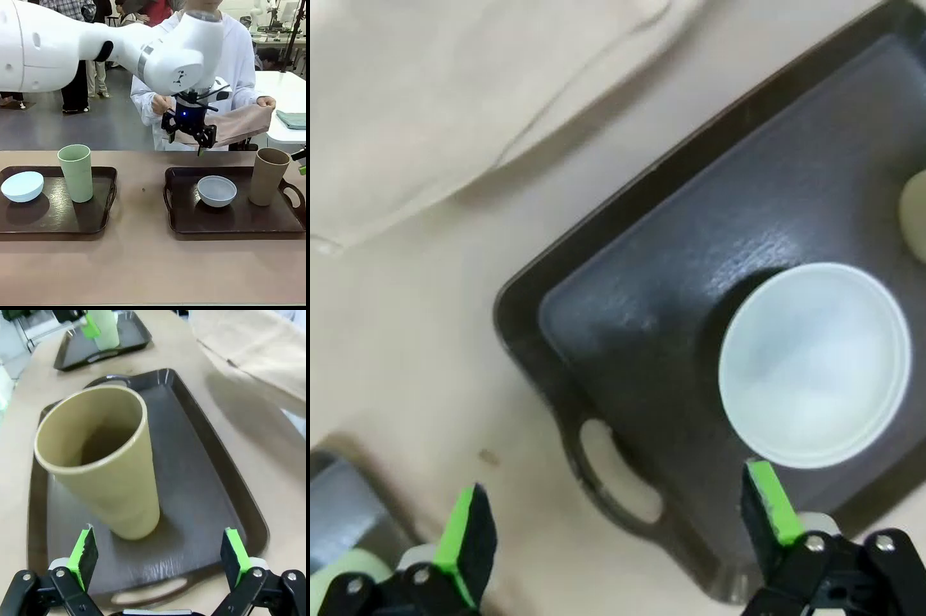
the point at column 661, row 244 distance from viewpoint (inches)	11.7
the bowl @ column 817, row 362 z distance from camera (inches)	11.4
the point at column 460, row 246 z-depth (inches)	11.5
